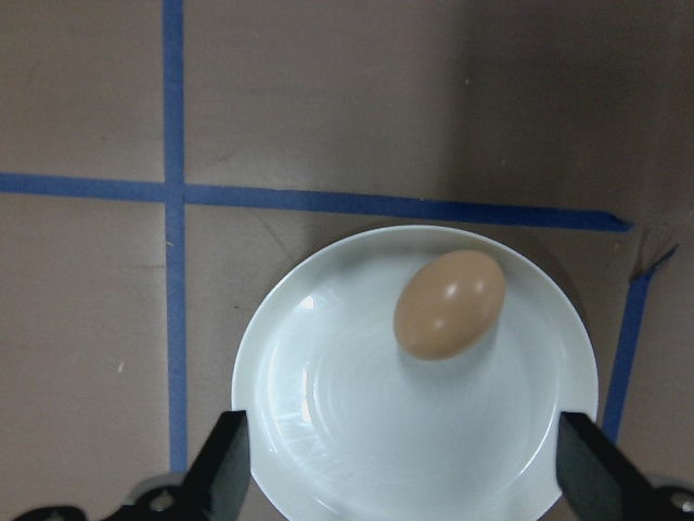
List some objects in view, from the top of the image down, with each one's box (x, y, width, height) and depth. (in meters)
1. white plate: [232, 226, 365, 295], 0.268 m
2. brown egg: [394, 250, 111, 109], 0.229 m

